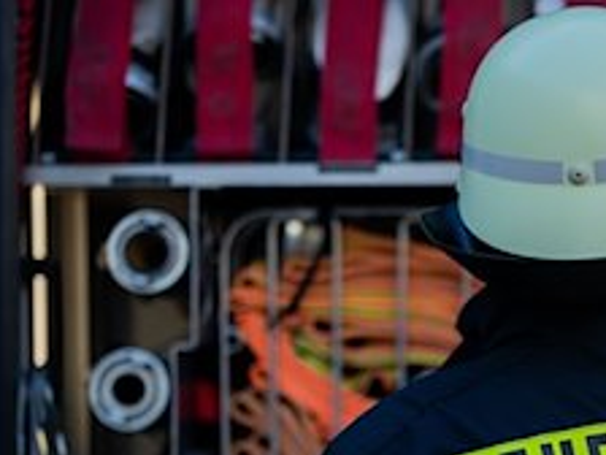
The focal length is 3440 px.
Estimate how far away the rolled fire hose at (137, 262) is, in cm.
501.2
